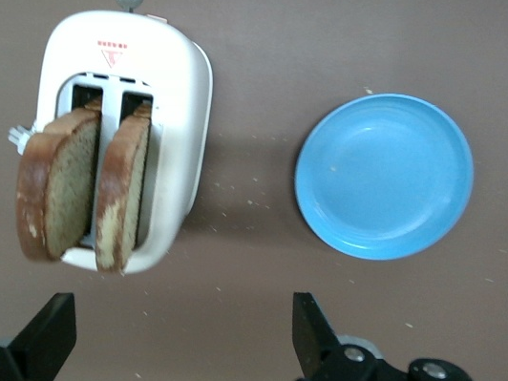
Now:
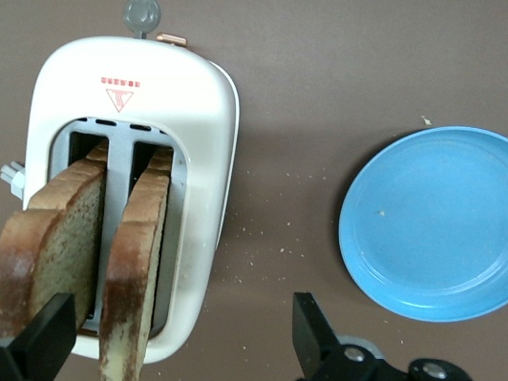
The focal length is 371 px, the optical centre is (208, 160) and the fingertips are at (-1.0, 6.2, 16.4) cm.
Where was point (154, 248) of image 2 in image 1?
[136, 160]
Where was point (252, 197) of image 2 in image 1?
[224, 156]
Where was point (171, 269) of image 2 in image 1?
[151, 194]
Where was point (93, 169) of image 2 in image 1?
[90, 113]
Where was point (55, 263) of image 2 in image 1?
[63, 174]
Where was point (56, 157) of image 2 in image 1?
[62, 103]
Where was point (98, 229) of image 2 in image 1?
[94, 163]
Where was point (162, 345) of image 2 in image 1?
[145, 255]
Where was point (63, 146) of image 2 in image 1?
[67, 95]
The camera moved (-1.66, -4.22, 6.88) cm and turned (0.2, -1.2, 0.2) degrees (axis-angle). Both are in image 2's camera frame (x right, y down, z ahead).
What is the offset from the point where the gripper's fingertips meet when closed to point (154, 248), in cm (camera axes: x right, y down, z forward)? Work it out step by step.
Same point in image 1: (136, 160)
Lens distortion: small
Without the rotation = (136, 160) rotated by (-0.2, 1.2, -0.2) degrees = (144, 162)
Parallax in y = 162 - 248 = -86 px
Pixels from centre = 162 - 160 = 2 px
Depth = (focal length * move down - pixels from centre * move ahead) / parallax = (371 * (-4.22) - 2 * 6.88) / (-86) = (-1565.62 - 13.76) / (-86) = -1579.38 / (-86) = 18.4 cm
Right of the camera = (x - centre x) * depth / focal length = (154 - 208) * 18.4 / 371 = -2.7 cm
Down from the camera = (y - centre y) * depth / focal length = (248 - 160) * 18.4 / 371 = 4.4 cm
From the fingertips = (right, down, depth) - fingertips = (-2.7, 4.4, 18.4) - (-1.0, 6.2, 16.4) = (-1.7, -1.8, 2.0) cm
Would closing now pinch that exact spot? no
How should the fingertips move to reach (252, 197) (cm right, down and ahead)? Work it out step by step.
Same point in image 1: (224, 156)
Lens distortion: small
Without the rotation = (224, 156) rotated by (-0.2, 1.2, -0.2) degrees = (232, 157)
Parallax in y = 157 - 197 = -40 px
Pixels from centre = 157 - 160 = -3 px
Depth = (focal length * move down - pixels from centre * move ahead) / parallax = (371 * (-4.22) - (-3) * 6.88) / (-40) = (-1565.62 - (-20.64)) / (-40) = -1544.98 / (-40) = 38.6 cm
Right of the camera = (x - centre x) * depth / focal length = (252 - 208) * 38.6 / 371 = 4.6 cm
Down from the camera = (y - centre y) * depth / focal length = (197 - 160) * 38.6 / 371 = 3.8 cm
From the fingertips = (right, down, depth) - fingertips = (4.6, 3.8, 38.6) - (-1.0, 6.2, 16.4) = (5.6, -2.4, 22.2) cm
Would closing now pinch that exact spot? no
